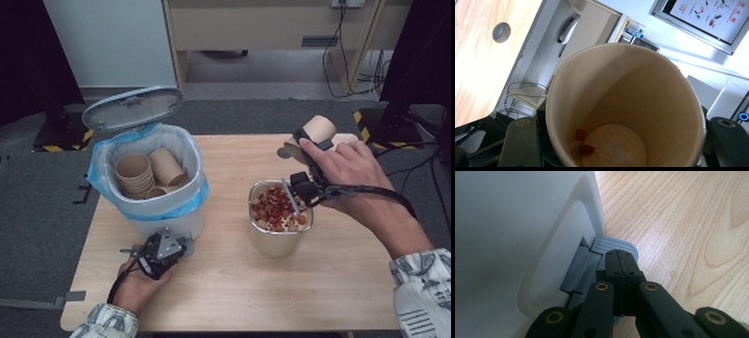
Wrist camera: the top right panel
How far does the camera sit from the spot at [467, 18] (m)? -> 0.260 metres
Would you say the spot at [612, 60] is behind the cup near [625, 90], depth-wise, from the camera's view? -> nope
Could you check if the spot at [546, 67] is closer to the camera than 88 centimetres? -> nope
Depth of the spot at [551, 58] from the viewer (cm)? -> 203.0 centimetres
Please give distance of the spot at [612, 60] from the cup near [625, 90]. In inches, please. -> 1.4 inches
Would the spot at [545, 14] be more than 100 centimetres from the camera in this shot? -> yep
